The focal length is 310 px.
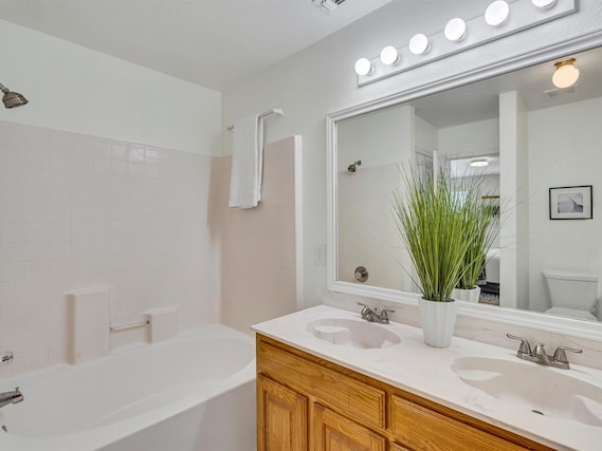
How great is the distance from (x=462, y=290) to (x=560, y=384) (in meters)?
0.43

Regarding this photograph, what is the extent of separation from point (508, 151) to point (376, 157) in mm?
627

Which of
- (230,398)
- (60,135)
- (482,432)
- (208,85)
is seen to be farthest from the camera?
(208,85)

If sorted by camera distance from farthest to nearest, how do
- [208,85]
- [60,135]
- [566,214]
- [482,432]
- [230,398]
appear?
[208,85] → [60,135] → [230,398] → [566,214] → [482,432]

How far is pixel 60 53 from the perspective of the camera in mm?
1930

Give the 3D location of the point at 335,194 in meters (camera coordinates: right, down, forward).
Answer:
(0.20, -0.18, 1.80)

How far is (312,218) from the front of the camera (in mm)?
1940

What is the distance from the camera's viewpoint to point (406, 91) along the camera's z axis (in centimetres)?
146

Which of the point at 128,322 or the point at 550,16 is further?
the point at 128,322

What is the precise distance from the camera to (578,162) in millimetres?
1040

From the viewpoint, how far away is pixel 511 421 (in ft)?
2.42

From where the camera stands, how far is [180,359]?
2307 mm

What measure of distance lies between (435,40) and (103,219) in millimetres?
2159

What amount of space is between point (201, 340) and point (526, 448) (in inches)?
83.9

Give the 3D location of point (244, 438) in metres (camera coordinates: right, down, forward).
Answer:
(-0.29, 1.13, 1.68)

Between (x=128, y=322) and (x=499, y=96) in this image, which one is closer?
(x=499, y=96)

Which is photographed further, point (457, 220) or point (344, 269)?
point (344, 269)

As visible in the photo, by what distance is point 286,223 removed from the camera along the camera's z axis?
80.6 inches

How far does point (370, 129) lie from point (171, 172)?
5.05 feet

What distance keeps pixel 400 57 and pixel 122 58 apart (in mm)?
1820

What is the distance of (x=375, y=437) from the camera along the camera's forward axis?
3.35ft

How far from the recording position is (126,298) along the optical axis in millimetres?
2179

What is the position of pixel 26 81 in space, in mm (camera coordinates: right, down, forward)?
(-1535, -808, 1830)
